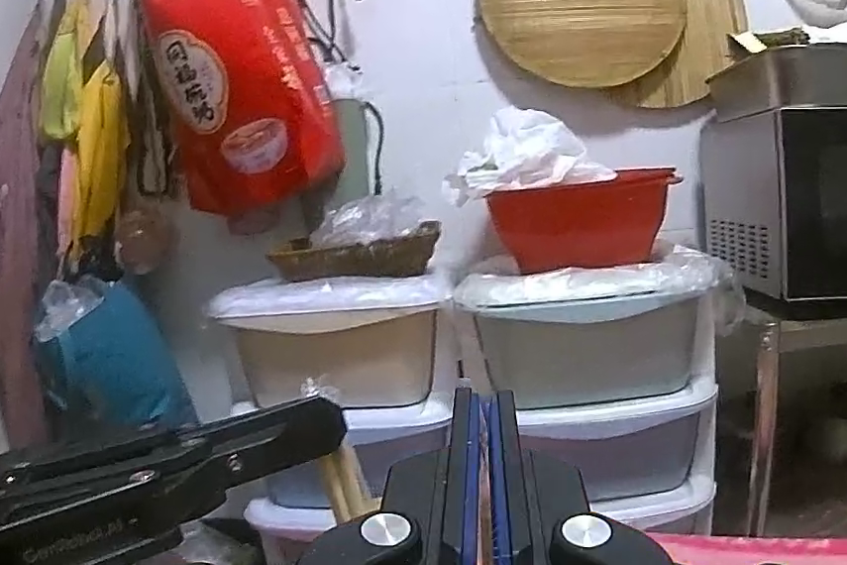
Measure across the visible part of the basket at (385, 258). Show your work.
Real span ≈ 23.1 cm
Opposite edges: (275, 268), (434, 247)
Apparent span = √((434 - 275)² + (268 - 247)²) = 160 px
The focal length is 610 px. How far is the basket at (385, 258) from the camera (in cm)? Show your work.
Depth = focal length · real span / apparent span = 610 · 23.1 / 160 = 88.1 cm
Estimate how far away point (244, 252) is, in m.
1.09
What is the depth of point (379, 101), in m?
1.08
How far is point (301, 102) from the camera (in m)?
0.90
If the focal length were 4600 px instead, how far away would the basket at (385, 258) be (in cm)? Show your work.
Depth = focal length · real span / apparent span = 4600 · 23.1 / 160 = 664.1 cm
